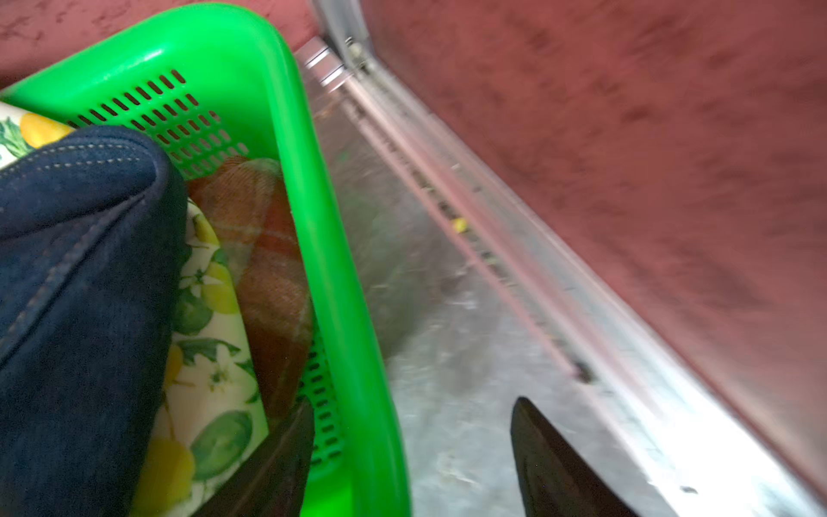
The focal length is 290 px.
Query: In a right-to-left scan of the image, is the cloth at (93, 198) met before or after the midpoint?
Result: after
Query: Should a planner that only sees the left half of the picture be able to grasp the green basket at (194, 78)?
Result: yes
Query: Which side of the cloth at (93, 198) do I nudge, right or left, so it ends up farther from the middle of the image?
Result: right
